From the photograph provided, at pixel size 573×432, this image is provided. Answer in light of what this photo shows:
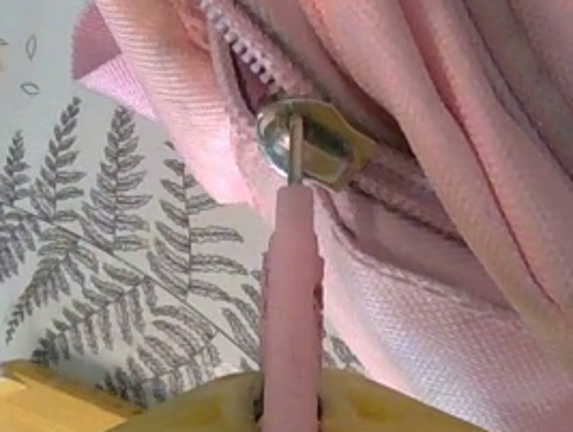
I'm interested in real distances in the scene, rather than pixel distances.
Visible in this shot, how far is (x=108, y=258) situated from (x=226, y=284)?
35 millimetres

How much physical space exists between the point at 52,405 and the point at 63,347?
19mm

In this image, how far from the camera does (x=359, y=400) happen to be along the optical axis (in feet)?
0.282

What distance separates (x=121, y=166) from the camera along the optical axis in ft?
0.735

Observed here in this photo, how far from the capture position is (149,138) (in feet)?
0.725

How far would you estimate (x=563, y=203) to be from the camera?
10.2 centimetres

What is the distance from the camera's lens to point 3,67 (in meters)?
0.241

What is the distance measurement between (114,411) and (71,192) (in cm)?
6.0

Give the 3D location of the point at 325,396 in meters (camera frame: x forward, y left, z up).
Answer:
(0.086, -0.004, -0.018)

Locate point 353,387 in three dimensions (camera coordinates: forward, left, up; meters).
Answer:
(0.088, -0.007, -0.017)

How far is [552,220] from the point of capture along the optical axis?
10.1 cm

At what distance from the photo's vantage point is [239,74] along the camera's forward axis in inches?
4.28

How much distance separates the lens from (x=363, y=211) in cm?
10.8

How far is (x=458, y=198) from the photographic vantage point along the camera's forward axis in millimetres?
102

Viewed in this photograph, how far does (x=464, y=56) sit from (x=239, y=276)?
11.8cm

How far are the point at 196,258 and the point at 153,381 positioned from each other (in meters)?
0.032

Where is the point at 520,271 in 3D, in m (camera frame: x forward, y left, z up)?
(0.102, -0.028, -0.006)
